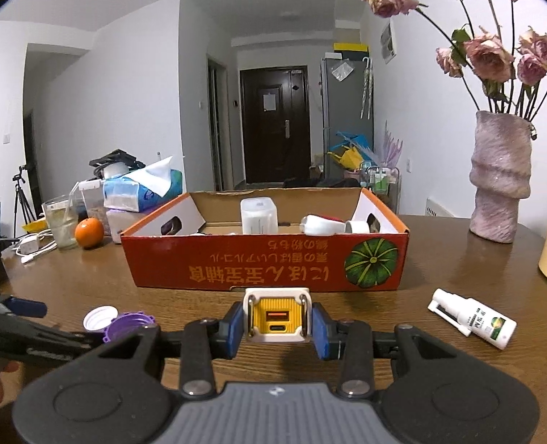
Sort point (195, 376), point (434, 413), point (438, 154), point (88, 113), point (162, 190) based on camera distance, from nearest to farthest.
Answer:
1. point (434, 413)
2. point (195, 376)
3. point (162, 190)
4. point (438, 154)
5. point (88, 113)

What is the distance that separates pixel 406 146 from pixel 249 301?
6.131ft

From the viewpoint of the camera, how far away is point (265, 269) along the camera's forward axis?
0.276m

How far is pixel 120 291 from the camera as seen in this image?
11.63 inches

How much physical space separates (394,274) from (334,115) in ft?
9.061

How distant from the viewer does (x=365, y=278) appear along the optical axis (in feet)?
0.883

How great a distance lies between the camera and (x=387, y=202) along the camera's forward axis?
6.206 feet

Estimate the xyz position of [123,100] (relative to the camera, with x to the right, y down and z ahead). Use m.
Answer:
(-1.654, -1.385, 2.450)

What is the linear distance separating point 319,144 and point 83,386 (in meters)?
4.685

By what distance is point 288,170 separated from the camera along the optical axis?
466.7cm

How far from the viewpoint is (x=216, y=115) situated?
11.853ft

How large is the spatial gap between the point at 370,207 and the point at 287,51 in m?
4.572

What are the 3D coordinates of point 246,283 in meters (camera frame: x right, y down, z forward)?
(-0.029, 0.066, 0.284)

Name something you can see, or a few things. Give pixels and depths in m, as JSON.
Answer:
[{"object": "white spray bottle", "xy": [474, 322], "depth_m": 0.179}, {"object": "small yellow-and-white charger", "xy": [276, 320], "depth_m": 0.133}]

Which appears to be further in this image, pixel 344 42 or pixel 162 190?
pixel 344 42

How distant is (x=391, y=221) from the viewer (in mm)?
300

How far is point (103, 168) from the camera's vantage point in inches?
18.68

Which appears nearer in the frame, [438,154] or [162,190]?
[162,190]
